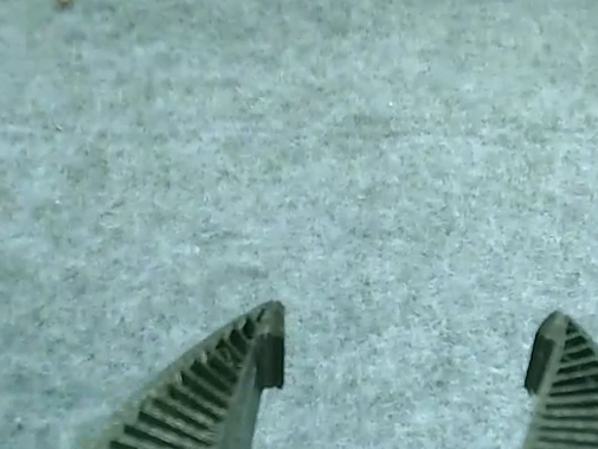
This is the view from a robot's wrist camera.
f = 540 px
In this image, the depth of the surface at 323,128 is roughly 8.5 in.
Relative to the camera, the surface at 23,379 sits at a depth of 6.7 in.
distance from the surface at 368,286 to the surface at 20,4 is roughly 7.4 in
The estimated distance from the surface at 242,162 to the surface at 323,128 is 1.4 in.
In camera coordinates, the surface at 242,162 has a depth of 8.1 in.
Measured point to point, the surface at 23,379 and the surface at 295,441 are 3.4 in apart.
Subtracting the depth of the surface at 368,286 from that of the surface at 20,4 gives 1.5 in.
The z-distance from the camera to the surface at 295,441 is 6.6 in.
